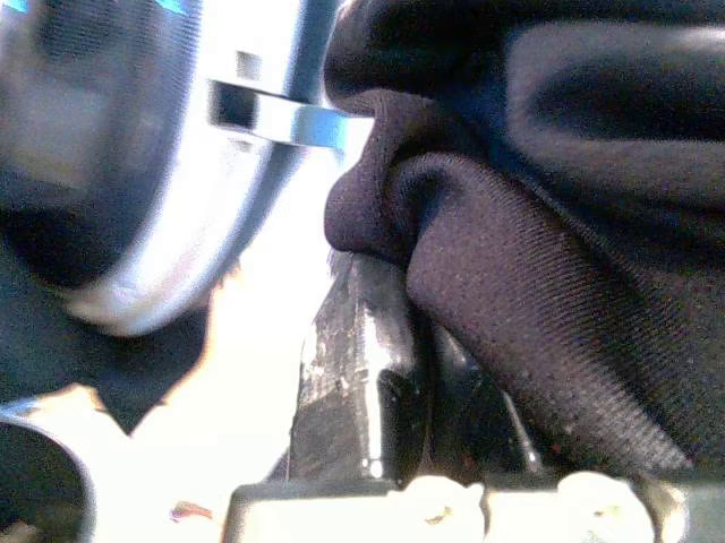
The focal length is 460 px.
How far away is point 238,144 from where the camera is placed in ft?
0.58

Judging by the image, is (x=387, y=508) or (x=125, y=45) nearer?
(x=387, y=508)

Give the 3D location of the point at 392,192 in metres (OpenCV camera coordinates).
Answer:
(0.004, -0.010, 0.064)

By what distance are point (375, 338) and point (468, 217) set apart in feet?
0.06

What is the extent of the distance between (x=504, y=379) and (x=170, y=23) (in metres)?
0.18

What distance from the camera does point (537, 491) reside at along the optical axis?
0.06 metres

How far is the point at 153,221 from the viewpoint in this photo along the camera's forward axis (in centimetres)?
20.7

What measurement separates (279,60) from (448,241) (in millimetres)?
131

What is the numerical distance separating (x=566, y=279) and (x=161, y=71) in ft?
0.59

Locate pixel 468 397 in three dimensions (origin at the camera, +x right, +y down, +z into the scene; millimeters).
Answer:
(13, 17, 59)

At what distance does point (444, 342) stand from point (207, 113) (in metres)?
0.15

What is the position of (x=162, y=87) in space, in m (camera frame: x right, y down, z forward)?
(-0.081, -0.071, 0.182)

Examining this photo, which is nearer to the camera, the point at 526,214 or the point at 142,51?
the point at 526,214

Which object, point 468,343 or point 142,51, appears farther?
point 142,51

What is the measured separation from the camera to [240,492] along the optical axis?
0.197 feet

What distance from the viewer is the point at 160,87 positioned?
183 millimetres

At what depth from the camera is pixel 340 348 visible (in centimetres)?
6.0

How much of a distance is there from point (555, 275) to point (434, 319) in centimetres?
1.6

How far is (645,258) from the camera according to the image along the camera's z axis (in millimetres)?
58

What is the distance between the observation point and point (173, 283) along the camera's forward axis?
0.22 m

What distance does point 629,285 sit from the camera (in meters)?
0.06
